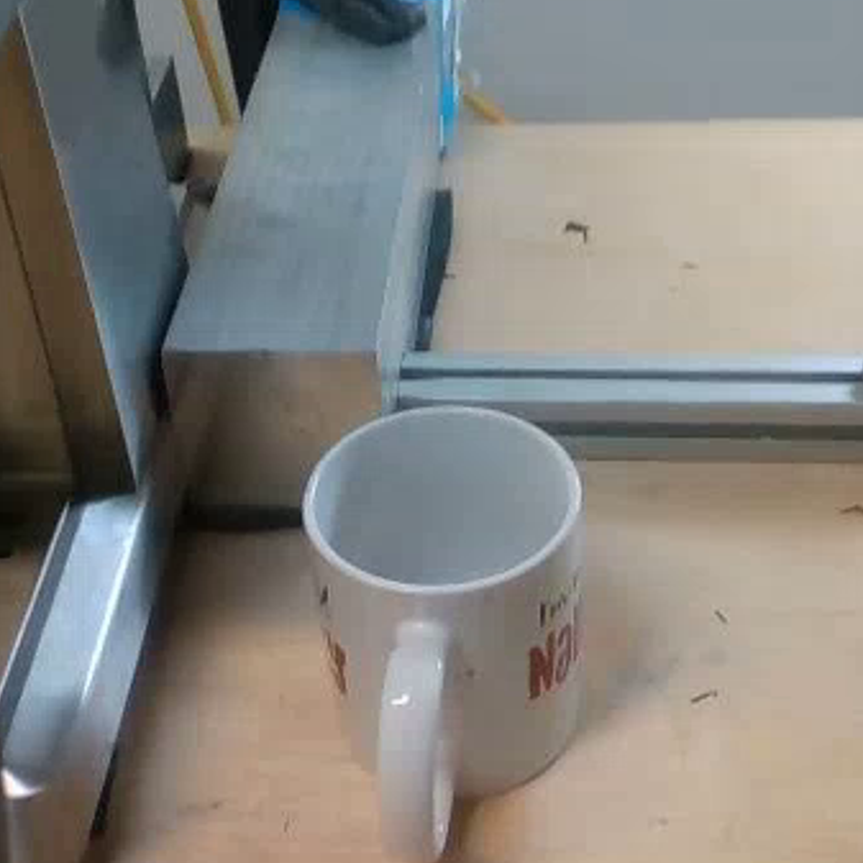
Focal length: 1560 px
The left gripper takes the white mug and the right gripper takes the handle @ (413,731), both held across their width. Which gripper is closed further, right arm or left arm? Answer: right arm
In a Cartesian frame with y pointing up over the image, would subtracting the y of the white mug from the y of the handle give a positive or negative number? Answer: negative
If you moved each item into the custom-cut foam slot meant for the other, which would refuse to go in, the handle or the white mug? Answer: the white mug
